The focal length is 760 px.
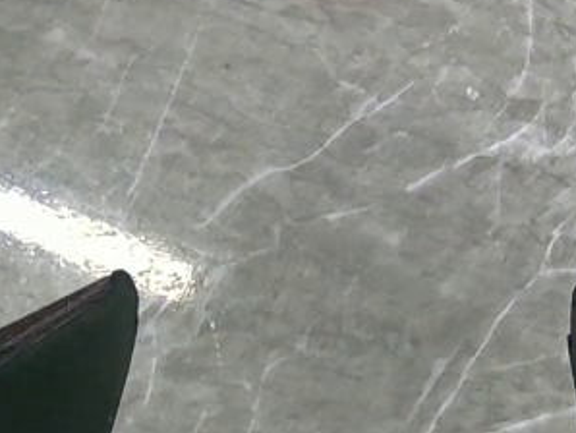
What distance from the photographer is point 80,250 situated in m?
0.338

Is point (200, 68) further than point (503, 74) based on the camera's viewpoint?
No

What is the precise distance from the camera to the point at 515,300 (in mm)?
375

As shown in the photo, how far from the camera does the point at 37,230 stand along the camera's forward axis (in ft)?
1.102

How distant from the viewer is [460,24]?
39.7 cm

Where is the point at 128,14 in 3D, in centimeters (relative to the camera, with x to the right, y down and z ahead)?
(-7.3, -9.4, 36.1)

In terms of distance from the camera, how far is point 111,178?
34.6cm

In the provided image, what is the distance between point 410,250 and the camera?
369mm

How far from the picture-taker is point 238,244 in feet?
1.155

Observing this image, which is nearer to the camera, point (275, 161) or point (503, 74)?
point (275, 161)

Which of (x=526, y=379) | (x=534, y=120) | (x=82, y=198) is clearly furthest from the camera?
(x=534, y=120)

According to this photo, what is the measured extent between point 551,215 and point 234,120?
0.172m

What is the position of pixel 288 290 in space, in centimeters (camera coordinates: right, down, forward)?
(0.1, 3.4, 35.3)

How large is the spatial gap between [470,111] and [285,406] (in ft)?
0.580

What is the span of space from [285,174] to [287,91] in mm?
42

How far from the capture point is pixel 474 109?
39.0 centimetres

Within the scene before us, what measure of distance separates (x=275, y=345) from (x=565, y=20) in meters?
0.243

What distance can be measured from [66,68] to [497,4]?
0.225 meters

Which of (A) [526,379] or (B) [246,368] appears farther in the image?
(A) [526,379]

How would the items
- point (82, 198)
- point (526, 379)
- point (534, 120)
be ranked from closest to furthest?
point (82, 198), point (526, 379), point (534, 120)

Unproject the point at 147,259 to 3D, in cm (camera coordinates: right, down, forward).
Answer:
(-6.0, 1.9, 34.3)

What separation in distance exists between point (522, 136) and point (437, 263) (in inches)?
3.42

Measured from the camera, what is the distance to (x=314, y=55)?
14.81 inches
